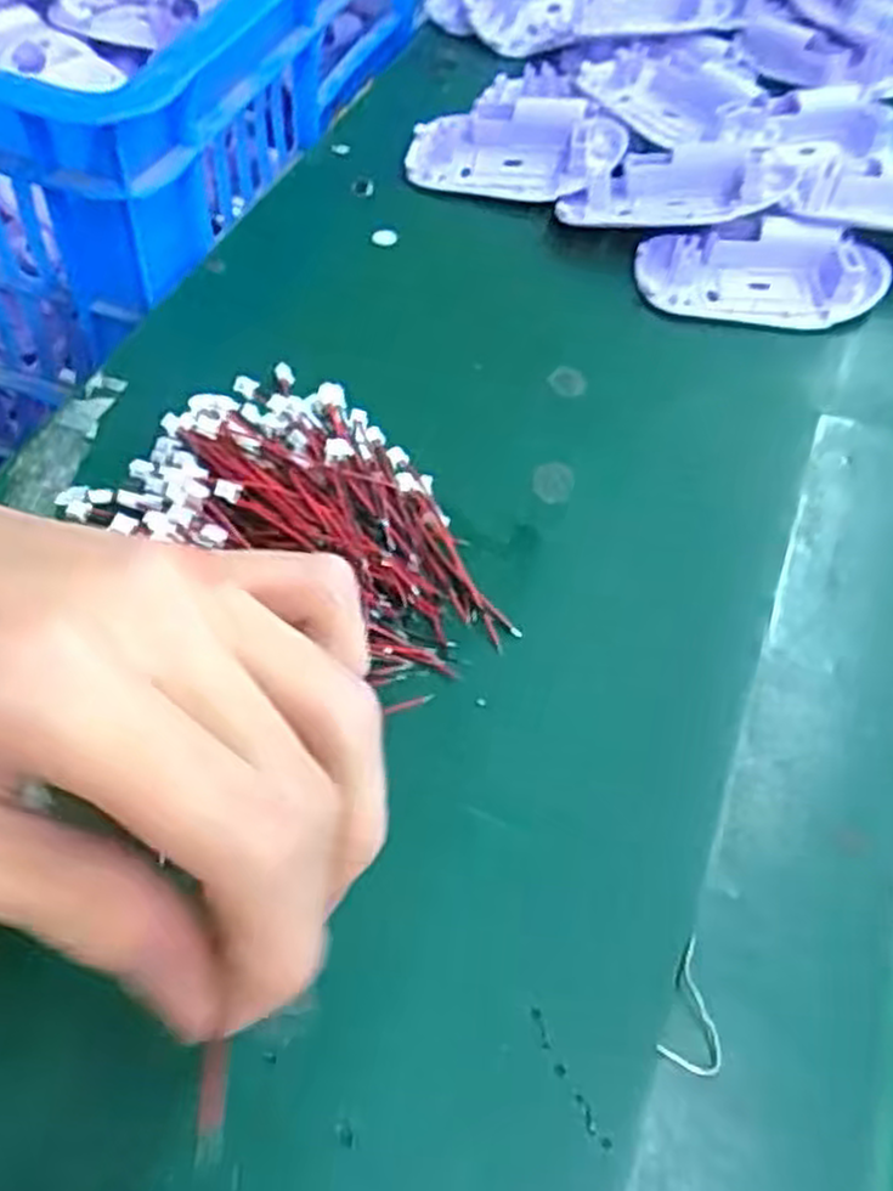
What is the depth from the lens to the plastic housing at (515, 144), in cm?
43.1
